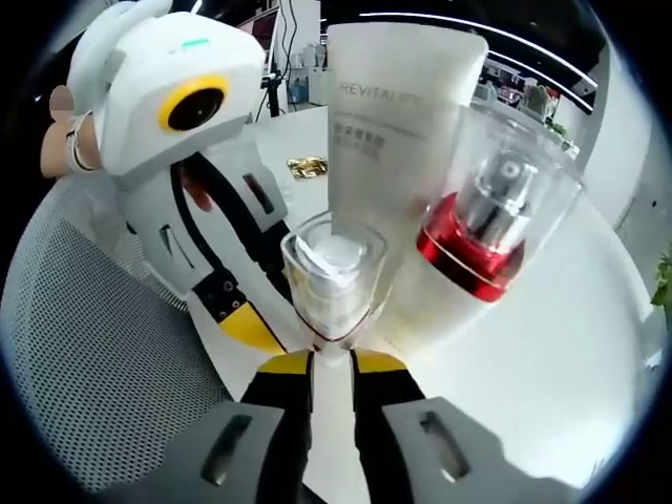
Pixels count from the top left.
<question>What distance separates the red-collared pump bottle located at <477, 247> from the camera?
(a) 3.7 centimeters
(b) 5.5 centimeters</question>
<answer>b</answer>
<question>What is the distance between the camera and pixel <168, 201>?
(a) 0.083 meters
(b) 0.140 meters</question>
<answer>a</answer>
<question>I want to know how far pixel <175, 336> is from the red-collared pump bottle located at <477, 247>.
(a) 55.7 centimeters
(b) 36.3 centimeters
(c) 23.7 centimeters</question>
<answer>c</answer>
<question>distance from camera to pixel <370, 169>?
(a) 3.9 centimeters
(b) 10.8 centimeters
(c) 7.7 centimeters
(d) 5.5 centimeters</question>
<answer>c</answer>
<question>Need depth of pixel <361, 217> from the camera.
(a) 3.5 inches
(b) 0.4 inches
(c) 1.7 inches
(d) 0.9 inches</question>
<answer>a</answer>
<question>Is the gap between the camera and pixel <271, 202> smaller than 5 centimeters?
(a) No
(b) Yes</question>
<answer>a</answer>
